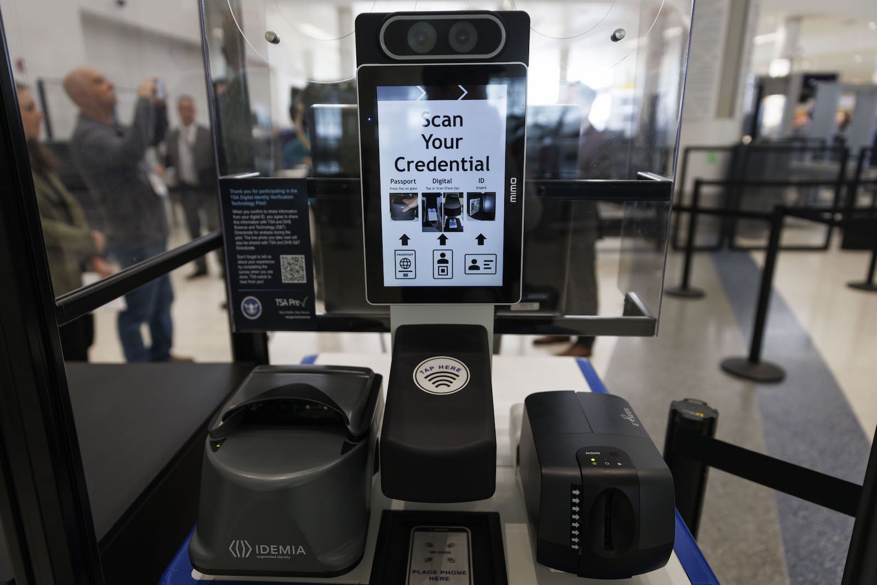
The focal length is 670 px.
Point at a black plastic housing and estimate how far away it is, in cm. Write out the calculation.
Position in the image: (594, 487)
Opposite edges: (553, 392), (632, 574)
Apparent size = sqrt((632 - 553)^2 + (574 - 392)^2) = 198 px
Physical size: about 17.3 cm
Depth = focal length * physical size / apparent size = 670 * 17.3 / 198 = 58.5 cm
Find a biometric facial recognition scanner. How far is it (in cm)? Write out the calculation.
Position in the image: (454, 257)
Opposite edges: (440, 499), (444, 15)
Apparent size = sqrt((444 - 440)^2 + (499 - 15)^2) = 484 px
Physical size: about 48.3 cm
Depth = focal length * physical size / apparent size = 670 * 48.3 / 484 = 66.9 cm
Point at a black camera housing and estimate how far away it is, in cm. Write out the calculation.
Position in the image: (445, 40)
Opposite edges: (356, 39), (528, 35)
Apparent size = sqrt((528 - 356)^2 + (39 - 35)^2) = 172 px
Physical size: about 16.9 cm
Depth = focal length * physical size / apparent size = 670 * 16.9 / 172 = 65.8 cm
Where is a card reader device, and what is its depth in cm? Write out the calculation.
Position in the image: (289, 475)
Opposite edges: (243, 574), (337, 368)
Apparent size = sqrt((337 - 243)^2 + (574 - 368)^2) = 226 px
Physical size: about 20.5 cm
Depth = focal length * physical size / apparent size = 670 * 20.5 / 226 = 60.8 cm
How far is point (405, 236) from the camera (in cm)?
70.7
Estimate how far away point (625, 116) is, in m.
0.83
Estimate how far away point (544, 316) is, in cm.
81.3
